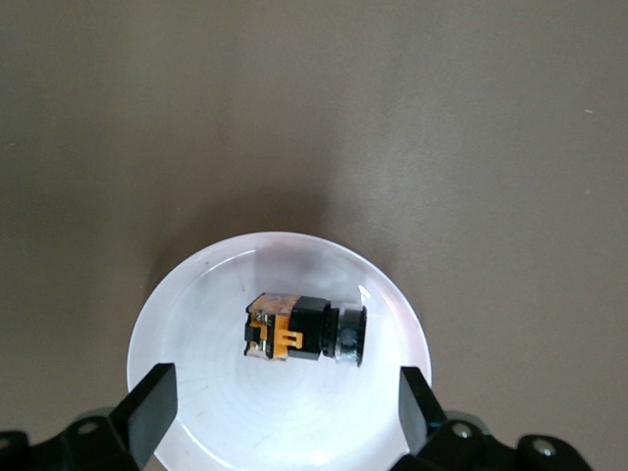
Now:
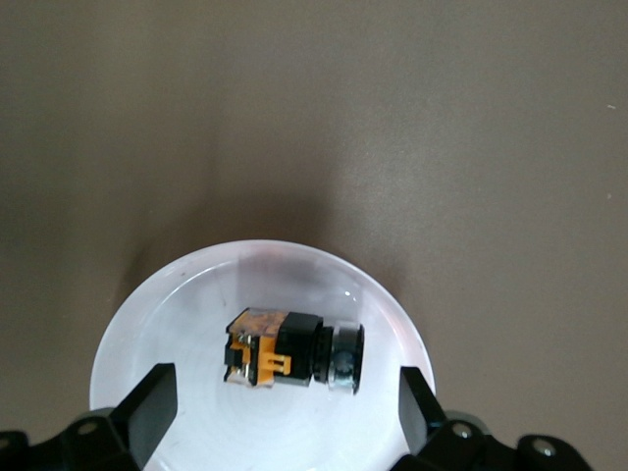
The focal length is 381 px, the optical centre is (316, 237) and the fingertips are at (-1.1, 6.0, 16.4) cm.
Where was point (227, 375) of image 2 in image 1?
[246, 349]
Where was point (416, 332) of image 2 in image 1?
[414, 315]
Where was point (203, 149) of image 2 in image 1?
[221, 151]
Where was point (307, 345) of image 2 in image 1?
[317, 323]
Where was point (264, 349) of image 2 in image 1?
[279, 327]
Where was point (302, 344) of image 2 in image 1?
[312, 322]
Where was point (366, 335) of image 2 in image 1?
[368, 316]
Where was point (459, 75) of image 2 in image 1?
[451, 84]
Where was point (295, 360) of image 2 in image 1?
[306, 336]
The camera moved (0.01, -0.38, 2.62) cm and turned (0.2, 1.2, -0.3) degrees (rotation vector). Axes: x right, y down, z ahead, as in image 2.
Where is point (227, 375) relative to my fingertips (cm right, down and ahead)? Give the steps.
Same point in image 1: (246, 349)
Lens distortion: small
Corrected for the turn = (246, 349) rotated by (-0.2, -1.2, 0.3) degrees = (237, 351)
Parallax in y = 351 - 375 = -24 px
Pixels from centre = 351 - 237 = 114 px
Depth = (focal length × move down - pixels from centre × move ahead) / parallax = (381 × (-0.38) - 114 × 2.62) / (-24) = (-144.78 - 298.68) / (-24) = -443.46 / (-24) = 18.5 cm
Right of the camera = (x - centre x) × depth / focal length = (227 - 316) × 18.5 / 381 = -4.3 cm
Down from the camera = (y - centre y) × depth / focal length = (375 - 237) × 18.5 / 381 = 6.7 cm
Offset = (right, down, depth) - fingertips = (-4.3, 6.7, 18.5) - (-1.1, 6.0, 16.4) = (-3.2, 0.7, 2.1) cm
Between the fingers? no
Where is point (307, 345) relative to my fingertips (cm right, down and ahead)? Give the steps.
Same point in image 1: (317, 323)
Lens distortion: small
Corrected for the turn = (317, 323) rotated by (-0.2, -1.2, 0.3) degrees = (309, 324)
Parallax in y = 324 - 345 = -21 px
Pixels from centre = 324 - 237 = 87 px
Depth = (focal length × move down - pixels from centre × move ahead) / parallax = (381 × (-0.38) - 87 × 2.62) / (-21) = (-144.78 - 227.94) / (-21) = -372.72 / (-21) = 17.7 cm
Right of the camera = (x - centre x) × depth / focal length = (307 - 316) × 17.7 / 381 = -0.4 cm
Down from the camera = (y - centre y) × depth / focal length = (345 - 237) × 17.7 / 381 = 5.0 cm
Offset = (right, down, depth) - fingertips = (-0.4, 5.0, 17.7) - (-1.1, 6.0, 16.4) = (0.7, -1.0, 1.3) cm
Between the fingers? no
